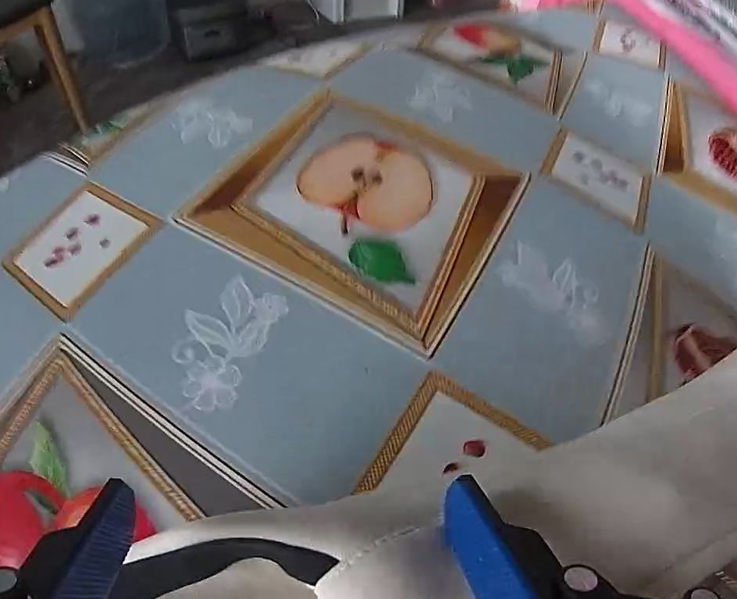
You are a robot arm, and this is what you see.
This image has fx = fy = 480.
Operator: How much farther from the viewer is the point at (58, 243) than the point at (603, 495) (cm)? Roughly is fine.
Robot: 7
Operator: What distance separates the point at (483, 309) from the camera (cm)? Roughly is fine.
Robot: 20
Operator: How far off is the point at (118, 364) from whoever took this picture (cm)? Roughly is fine.
Robot: 17
Operator: Let me know the depth of the point at (227, 598). Answer in cm. Roughly is fine.
Robot: 12
